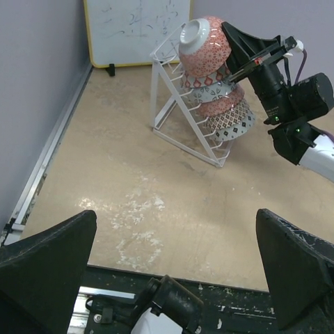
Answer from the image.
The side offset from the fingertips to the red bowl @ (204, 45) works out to 3.6 cm right.
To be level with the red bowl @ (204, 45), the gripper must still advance 39.7 cm.
